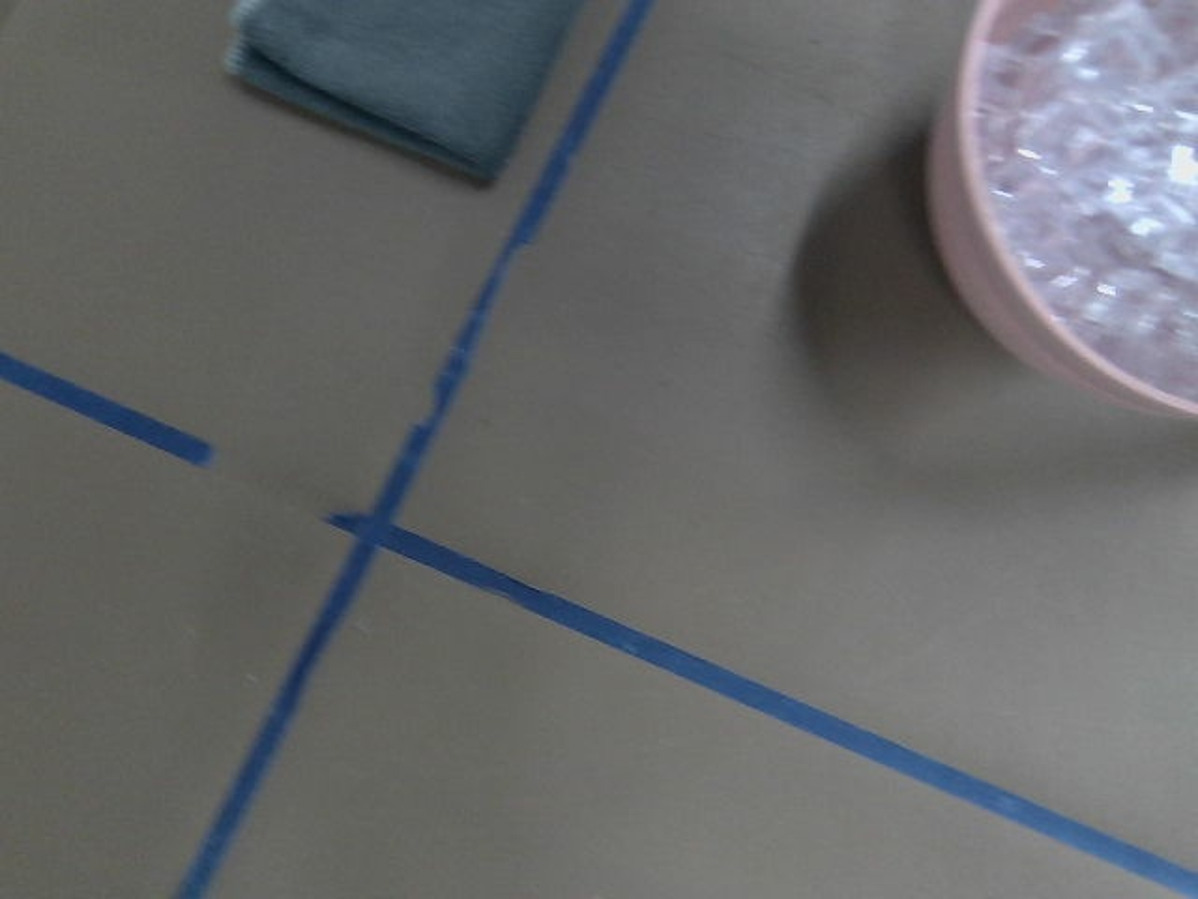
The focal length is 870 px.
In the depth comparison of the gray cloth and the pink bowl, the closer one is the pink bowl.
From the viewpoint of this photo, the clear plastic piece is 321 millimetres away.
